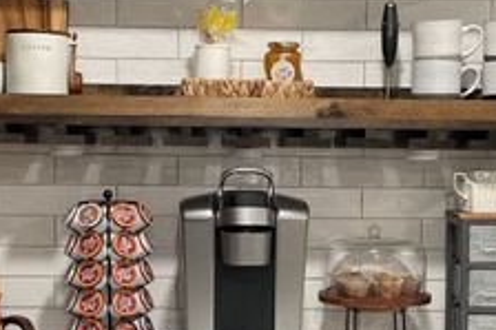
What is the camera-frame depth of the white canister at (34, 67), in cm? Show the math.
Edges: (3, 62), (73, 62)
True size across the view ≈ 14.5 cm
Size in the image = 73 − 3 = 70 px
Focal length ≈ 1060 px
Depth = focal length × true size / size in the image = 1060 × 14.5 / 70 = 219.6 cm
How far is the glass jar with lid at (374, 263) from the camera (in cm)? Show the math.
Edges: (326, 270), (426, 270)
True size across the view ≈ 21.5 cm
Size in the image = 426 − 326 = 100 px
Depth = focal length × true size / size in the image = 1060 × 21.5 / 100 = 227.9 cm
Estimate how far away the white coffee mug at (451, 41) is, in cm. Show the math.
Edges: (412, 37), (482, 37)
True size across the view ≈ 15.1 cm
Size in the image = 482 − 412 = 70 px
Depth = focal length × true size / size in the image = 1060 × 15.1 / 70 = 228.7 cm
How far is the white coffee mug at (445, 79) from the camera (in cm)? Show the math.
Edges: (411, 77), (480, 78)
True size across the view ≈ 14.9 cm
Size in the image = √((480 − 411)² + (78 − 77)²) = 69 px
Depth = focal length × true size / size in the image = 1060 × 14.9 / 69 = 228.9 cm
